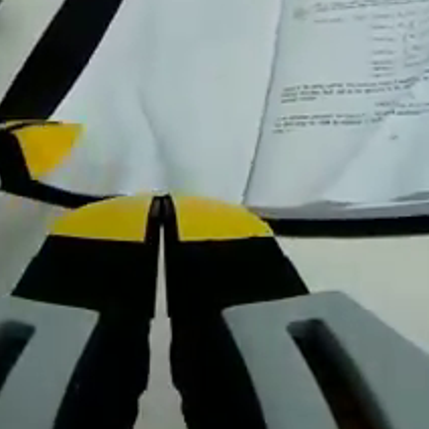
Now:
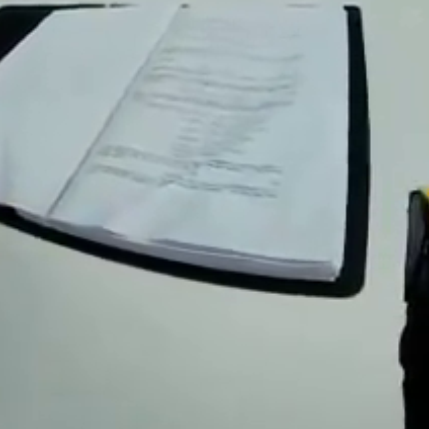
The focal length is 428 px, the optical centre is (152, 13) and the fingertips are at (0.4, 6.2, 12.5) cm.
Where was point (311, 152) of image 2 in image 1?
out of view
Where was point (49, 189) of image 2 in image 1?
[234, 167]
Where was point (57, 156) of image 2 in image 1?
[231, 122]
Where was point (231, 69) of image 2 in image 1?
out of view
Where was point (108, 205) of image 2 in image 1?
[320, 167]
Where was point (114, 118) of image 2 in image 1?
[281, 50]
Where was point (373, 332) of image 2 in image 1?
out of view
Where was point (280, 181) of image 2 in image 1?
out of view
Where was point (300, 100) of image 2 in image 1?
out of view
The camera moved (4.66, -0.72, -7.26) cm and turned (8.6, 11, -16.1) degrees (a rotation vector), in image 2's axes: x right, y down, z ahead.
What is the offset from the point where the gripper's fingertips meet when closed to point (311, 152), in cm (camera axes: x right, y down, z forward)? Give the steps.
Match in image 1: out of view, so can't triangulate
Estimated depth ≈ 25.7 cm
Right of the camera ≈ 10.4 cm
Down from the camera ≈ 9.1 cm
Offset = (right, down, depth) - fingertips = (10.4, 9.1, 25.7) - (0.4, 6.2, 12.5) = (10.0, 2.9, 13.2) cm
Between the fingers? no
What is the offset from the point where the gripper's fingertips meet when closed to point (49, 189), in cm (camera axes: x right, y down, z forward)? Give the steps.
Match in image 1: (234, 167)
Lens distortion: too large to triangulate
Estimated depth ≈ 27.6 cm
Right of the camera ≈ -7.2 cm
Down from the camera ≈ 12.3 cm
Offset = (right, down, depth) - fingertips = (-7.2, 12.3, 27.6) - (0.4, 6.2, 12.5) = (-7.6, 6.1, 15.1) cm
Between the fingers? no
